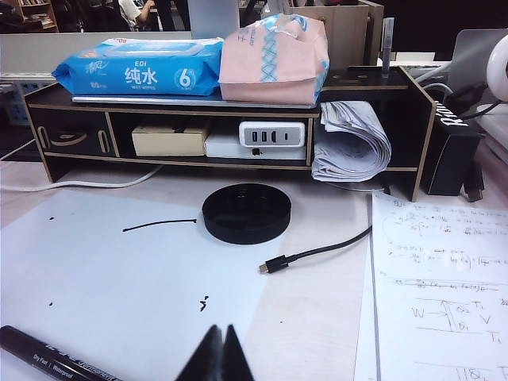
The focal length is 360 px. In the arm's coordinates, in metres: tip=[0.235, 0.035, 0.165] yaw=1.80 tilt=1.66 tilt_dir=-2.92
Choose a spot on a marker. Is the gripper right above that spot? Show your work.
Marker: pixel (56, 360)
Going straight down, the gripper lands: below the picture
Error right in the picture ≈ -0.133 m
Error up in the picture ≈ 0.095 m
Picture right, in the arm's axes = (cos(yaw), sin(yaw)) = (cos(1.80), sin(1.80)) = (-0.227, 0.974)
Picture up, in the arm's axes = (-sin(yaw), cos(yaw)) = (-0.974, -0.227)
Move = error right × picture right + error up × picture up = -0.133 × (-0.227, 0.974) + 0.095 × (-0.974, -0.227) = (-0.062, -0.151) m
Goal = tip + move = (0.235, 0.035) + (-0.062, -0.151) = (0.173, -0.116) m
Length of the move = √((-0.062)² + (-0.151)²) = 0.163 m
Lined up (within 0.02 m)? 0.163 ≥ 0.02, so no
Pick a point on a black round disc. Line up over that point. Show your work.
Black round disc: pixel (245, 213)
Going straight down, the gripper lands: below the picture
Error right in the picture ≈ -0.015 m
Error up in the picture ≈ 0.277 m
Picture right, in the arm's axes = (cos(yaw), sin(yaw)) = (cos(1.80), sin(1.80)) = (-0.227, 0.974)
Picture up, in the arm's axes = (-sin(yaw), cos(yaw)) = (-0.974, -0.227)
Move = error right × picture right + error up × picture up = -0.015 × (-0.227, 0.974) + 0.277 × (-0.974, -0.227) = (-0.266, -0.077) m
Goal = tip + move = (0.235, 0.035) + (-0.266, -0.077) = (-0.031, -0.042) m
Length of the move = √((-0.266)² + (-0.077)²) = 0.277 m
Lined up before moving (within 0.02 m)? 0.277 ≥ 0.02, so no
